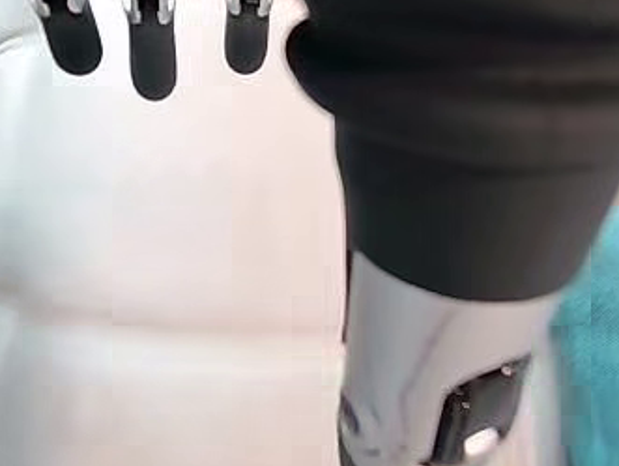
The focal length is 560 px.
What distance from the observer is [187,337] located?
1.047 ft

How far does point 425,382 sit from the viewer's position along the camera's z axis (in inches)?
2.97

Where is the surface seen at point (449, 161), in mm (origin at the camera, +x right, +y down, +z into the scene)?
(14, -7, 60)

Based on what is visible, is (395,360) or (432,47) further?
(395,360)

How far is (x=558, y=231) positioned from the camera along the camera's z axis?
0.216 feet

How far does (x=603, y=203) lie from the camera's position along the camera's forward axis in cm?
6.7

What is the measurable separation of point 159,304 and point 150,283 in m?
0.013

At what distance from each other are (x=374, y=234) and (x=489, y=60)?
2.3cm

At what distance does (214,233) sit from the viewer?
0.323 m

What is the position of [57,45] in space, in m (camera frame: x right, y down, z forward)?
(-0.075, -0.056, 0.157)

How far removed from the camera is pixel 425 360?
0.240 feet

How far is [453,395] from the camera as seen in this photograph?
77 mm

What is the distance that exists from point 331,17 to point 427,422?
54 millimetres

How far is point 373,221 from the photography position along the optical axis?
2.67 inches

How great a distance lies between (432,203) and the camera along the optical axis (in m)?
0.062

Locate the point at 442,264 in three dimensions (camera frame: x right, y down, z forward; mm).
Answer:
(14, 3, 65)

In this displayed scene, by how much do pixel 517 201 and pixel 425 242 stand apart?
0.010 meters

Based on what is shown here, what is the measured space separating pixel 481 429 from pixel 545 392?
387 millimetres
